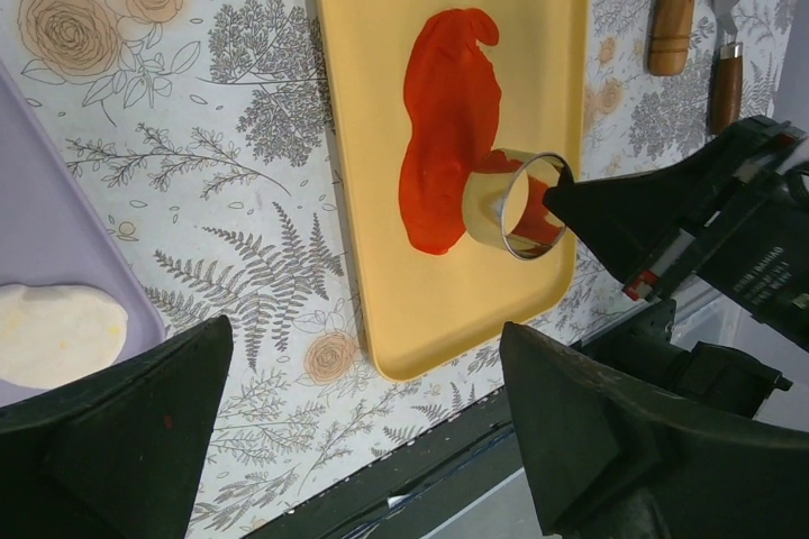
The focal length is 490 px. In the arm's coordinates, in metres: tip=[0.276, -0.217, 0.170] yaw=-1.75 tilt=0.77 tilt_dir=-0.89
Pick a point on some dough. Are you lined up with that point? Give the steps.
Dough: at (43, 331)
Spot straight below the gripper: (219, 234)
Offset right in the picture ≈ -0.093 m
Offset up in the picture ≈ -0.036 m
Picture right, in the arm's axes = (cos(yaw), sin(yaw)) = (cos(-1.75), sin(-1.75)) = (-0.178, -0.984)
Picture up, in the arm's axes = (-sin(yaw), cos(yaw)) = (0.984, -0.178)
Move = offset right × picture right + offset up × picture up = -0.093 × (-0.178, -0.984) + (-0.036) × (0.984, -0.178) = (-0.019, 0.098) m
Target = tip + move = (0.276, -0.217) + (-0.019, 0.098) = (0.257, -0.119) m
Length of the move = √((-0.019)² + 0.098²) = 0.100 m
Lined up (within 0.02 m)? 0.100 ≥ 0.02, so no
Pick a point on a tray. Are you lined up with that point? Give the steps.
Tray: at (441, 300)
Spot straight below the gripper: (219, 234)
Offset right in the picture ≈ 0.166 m
Offset up in the picture ≈ -0.074 m
Picture right, in the arm's axes = (cos(yaw), sin(yaw)) = (cos(-1.75), sin(-1.75)) = (-0.178, -0.984)
Picture up, in the arm's axes = (-sin(yaw), cos(yaw)) = (0.984, -0.178)
Move = offset right × picture right + offset up × picture up = 0.166 × (-0.178, -0.984) + (-0.074) × (0.984, -0.178) = (-0.102, -0.150) m
Target = tip + move = (0.276, -0.217) + (-0.102, -0.150) = (0.174, -0.367) m
Length of the move = √((-0.102)² + (-0.150)²) = 0.181 m
Lined up (within 0.02 m)? 0.181 ≥ 0.02, so no
